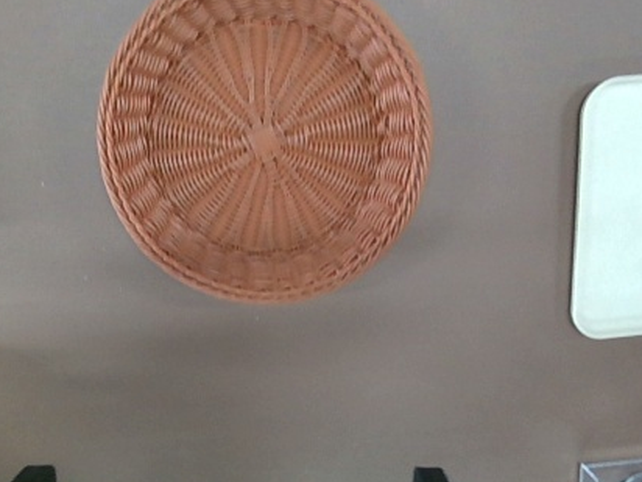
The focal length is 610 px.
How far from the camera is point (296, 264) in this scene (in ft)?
1.933

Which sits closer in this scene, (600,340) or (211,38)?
(211,38)

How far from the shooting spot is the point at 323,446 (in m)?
0.663

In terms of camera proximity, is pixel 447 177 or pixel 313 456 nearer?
pixel 447 177

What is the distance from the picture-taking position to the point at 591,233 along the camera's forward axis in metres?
0.640

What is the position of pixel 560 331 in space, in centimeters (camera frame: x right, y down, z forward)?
(25.8, 9.9, 66.2)

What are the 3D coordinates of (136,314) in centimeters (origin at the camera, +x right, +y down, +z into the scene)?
(-19.1, 7.6, 61.1)

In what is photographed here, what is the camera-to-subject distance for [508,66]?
0.599 metres

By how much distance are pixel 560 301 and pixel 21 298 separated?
0.563m

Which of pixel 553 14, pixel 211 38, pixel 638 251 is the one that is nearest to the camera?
pixel 211 38

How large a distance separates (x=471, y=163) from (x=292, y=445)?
14.03 inches

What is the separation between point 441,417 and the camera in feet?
2.198

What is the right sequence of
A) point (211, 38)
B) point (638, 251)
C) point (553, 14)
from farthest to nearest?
point (638, 251), point (553, 14), point (211, 38)

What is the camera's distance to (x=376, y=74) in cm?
56.4

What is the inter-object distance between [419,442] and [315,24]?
1.482ft

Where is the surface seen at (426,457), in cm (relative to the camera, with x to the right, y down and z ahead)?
(11.9, 24.7, 67.9)

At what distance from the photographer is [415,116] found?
0.544 meters

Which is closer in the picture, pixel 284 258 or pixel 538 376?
pixel 284 258

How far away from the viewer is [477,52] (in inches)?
23.36

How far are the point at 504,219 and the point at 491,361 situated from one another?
15.6 cm

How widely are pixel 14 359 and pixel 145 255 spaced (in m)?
0.182

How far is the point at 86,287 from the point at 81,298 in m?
0.013

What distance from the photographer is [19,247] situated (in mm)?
586
